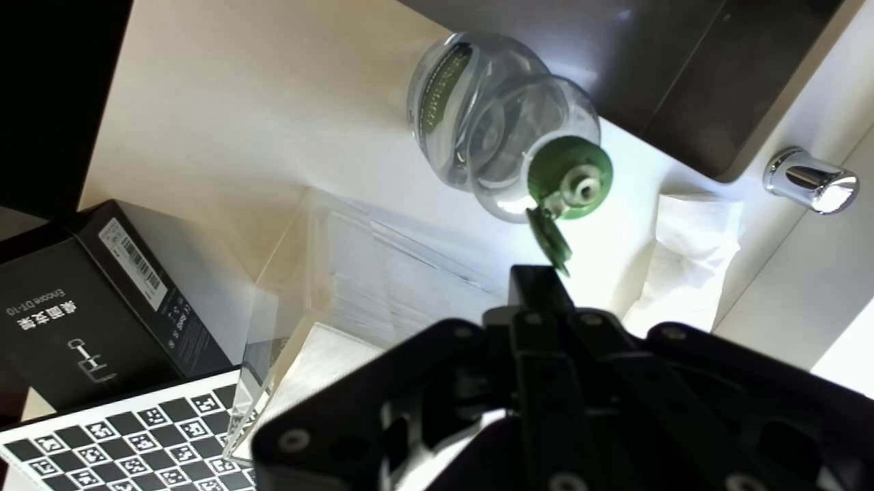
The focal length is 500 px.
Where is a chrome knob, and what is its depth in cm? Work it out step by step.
Location: (808, 181)
Endpoints: (801, 205), (820, 160)
Apparent span = √((820 - 801)² + (205 - 160)²) = 49 px
True span ≈ 4.1 cm
Depth = focal length × true span / apparent span = 500 × 4.1 / 49 = 41.8 cm
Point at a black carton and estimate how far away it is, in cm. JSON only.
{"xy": [103, 306], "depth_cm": 31.7}
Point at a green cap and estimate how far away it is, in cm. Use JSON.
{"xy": [567, 171], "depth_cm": 17.6}
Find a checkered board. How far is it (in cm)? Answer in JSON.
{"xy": [136, 437], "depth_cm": 34.8}
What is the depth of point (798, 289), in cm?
49.0
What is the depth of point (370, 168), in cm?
38.5
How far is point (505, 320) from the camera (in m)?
0.14
